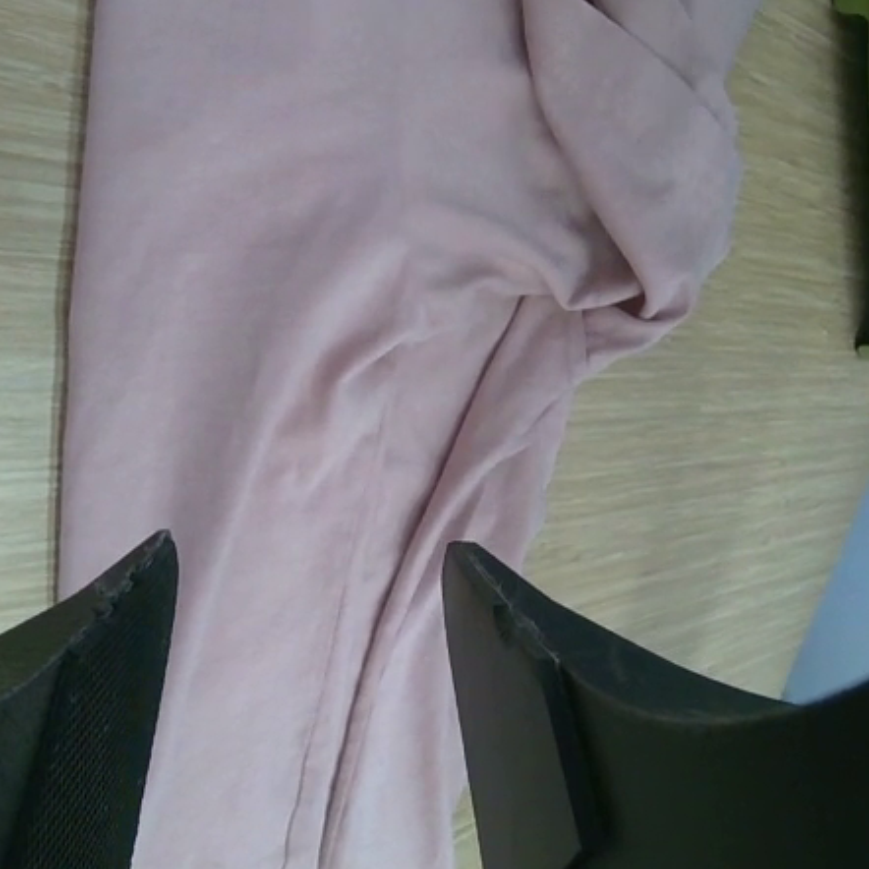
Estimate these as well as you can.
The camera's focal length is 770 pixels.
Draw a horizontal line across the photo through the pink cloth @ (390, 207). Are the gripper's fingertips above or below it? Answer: Below
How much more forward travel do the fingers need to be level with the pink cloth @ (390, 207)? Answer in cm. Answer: 15.2 cm
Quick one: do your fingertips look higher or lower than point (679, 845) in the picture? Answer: Higher
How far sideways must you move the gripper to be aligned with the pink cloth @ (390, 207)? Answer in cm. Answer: Right 2.4 cm
